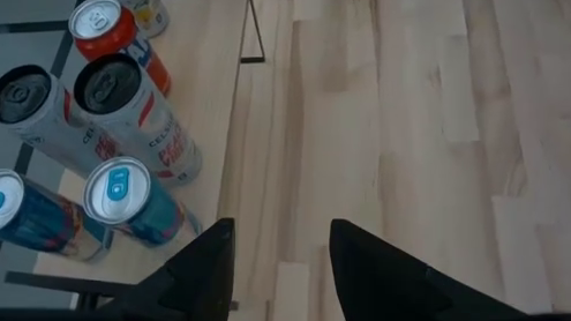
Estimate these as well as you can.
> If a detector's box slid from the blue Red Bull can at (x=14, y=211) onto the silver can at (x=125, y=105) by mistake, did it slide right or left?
right
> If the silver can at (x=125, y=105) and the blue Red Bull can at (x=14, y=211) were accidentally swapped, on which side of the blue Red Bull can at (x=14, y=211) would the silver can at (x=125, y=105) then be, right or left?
left
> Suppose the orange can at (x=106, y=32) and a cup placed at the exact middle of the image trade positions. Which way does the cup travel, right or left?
left
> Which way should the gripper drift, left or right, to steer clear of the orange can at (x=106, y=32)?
right
